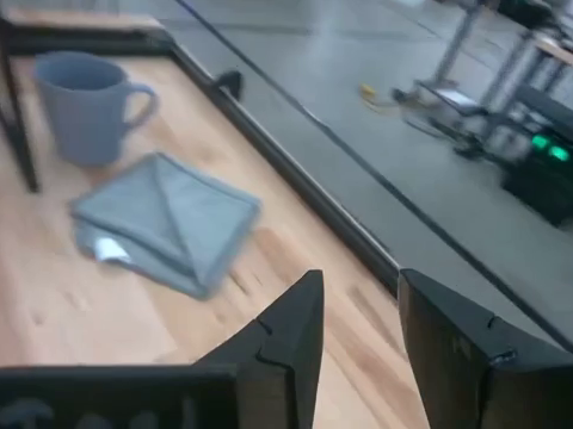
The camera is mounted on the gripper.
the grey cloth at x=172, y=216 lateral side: Left
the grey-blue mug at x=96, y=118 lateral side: Left
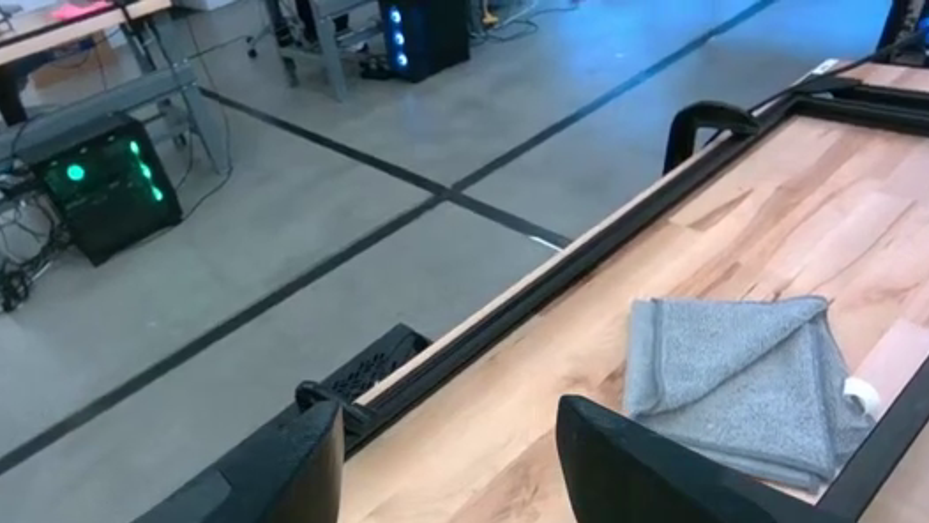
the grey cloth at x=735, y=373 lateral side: Right
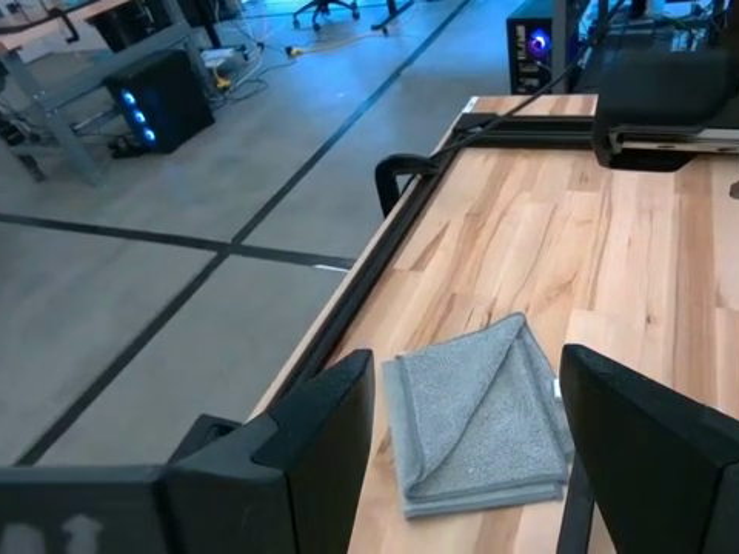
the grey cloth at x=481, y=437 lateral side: Right
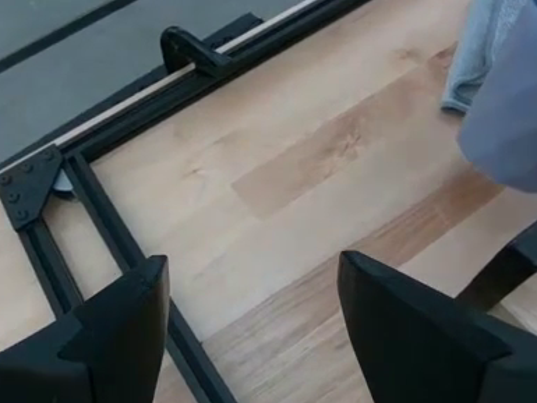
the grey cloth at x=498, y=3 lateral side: Right
